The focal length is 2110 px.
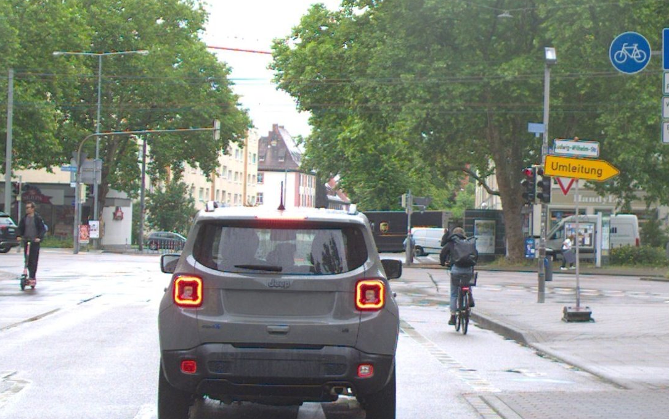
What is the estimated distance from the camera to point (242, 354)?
1498 cm

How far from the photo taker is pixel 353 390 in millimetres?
15080

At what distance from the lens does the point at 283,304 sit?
15.1 m

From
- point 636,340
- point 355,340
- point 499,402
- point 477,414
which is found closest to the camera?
point 355,340

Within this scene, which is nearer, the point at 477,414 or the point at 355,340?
the point at 355,340

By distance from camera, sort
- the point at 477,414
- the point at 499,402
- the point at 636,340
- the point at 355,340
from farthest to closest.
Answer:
the point at 636,340 > the point at 499,402 > the point at 477,414 > the point at 355,340

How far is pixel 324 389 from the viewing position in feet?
49.3

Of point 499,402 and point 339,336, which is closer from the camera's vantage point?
point 339,336

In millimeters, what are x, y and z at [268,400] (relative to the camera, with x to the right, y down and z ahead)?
(-489, 1391, 15494)

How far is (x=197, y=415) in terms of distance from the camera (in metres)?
15.4

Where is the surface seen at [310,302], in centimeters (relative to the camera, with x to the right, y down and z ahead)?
(-17, 66, 1507)

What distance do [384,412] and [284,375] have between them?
2.65ft

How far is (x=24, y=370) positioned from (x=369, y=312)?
22.8 feet

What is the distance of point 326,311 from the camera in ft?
49.3

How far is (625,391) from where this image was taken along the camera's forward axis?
20.5m

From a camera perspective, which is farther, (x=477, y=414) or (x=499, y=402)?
(x=499, y=402)

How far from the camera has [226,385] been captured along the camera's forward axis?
14.9m

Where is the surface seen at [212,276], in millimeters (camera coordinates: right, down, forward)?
(-873, 472, 15099)

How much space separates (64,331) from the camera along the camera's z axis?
94.5 feet

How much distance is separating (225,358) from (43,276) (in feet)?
114

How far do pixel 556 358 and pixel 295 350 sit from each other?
1157 centimetres

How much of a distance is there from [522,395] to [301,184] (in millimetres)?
5156

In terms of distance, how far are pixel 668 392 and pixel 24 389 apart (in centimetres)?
618
